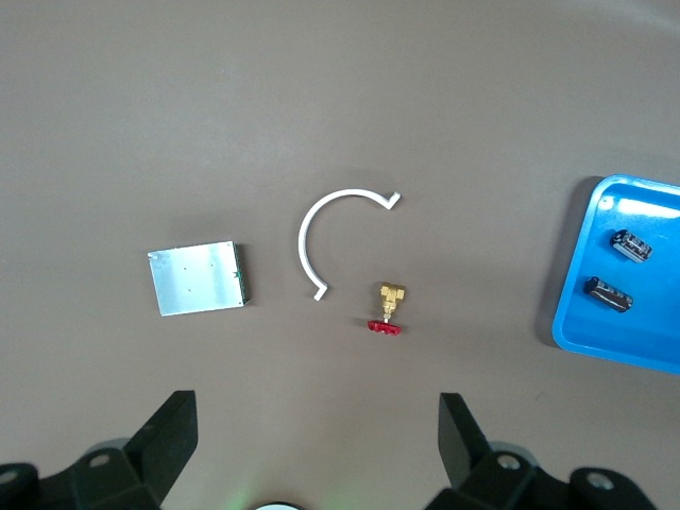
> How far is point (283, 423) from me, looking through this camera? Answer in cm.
67.8 centimeters
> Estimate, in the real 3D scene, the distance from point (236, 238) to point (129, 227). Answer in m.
0.170 meters
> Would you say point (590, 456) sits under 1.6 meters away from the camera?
Yes
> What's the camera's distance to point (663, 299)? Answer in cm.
62.1 centimeters
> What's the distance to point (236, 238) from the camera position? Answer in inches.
24.9 inches
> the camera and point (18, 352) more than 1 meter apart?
No
